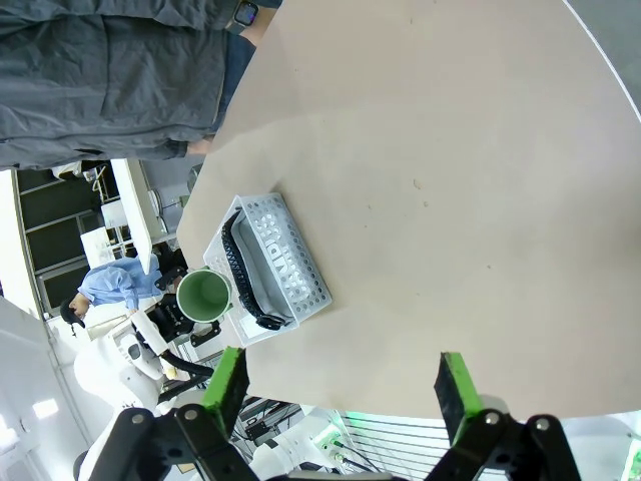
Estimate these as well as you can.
closer to viewer the basket located at x=285, y=266 vs pixel x=553, y=117 - Pixel x=553, y=117.
closer to viewer pixel x=530, y=113 vs pixel x=565, y=28 - Pixel x=565, y=28.
closer to viewer pixel x=516, y=51 vs pixel x=441, y=36 - Pixel x=516, y=51.
depth at pixel x=479, y=26 - 243 millimetres.
pixel x=472, y=33 depth (from camera) - 251 millimetres.
est. distance pixel x=479, y=26 to pixel x=516, y=51 - 40 millimetres.
